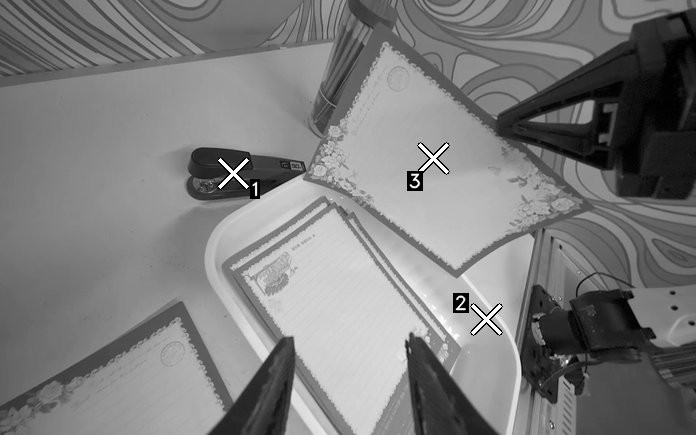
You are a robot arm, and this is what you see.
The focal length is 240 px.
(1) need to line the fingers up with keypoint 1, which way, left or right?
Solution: left
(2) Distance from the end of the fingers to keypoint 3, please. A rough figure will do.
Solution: 8 in
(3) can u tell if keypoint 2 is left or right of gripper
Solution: right
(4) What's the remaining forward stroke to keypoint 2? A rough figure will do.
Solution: 7 in
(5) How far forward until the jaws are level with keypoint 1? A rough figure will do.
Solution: 9 in
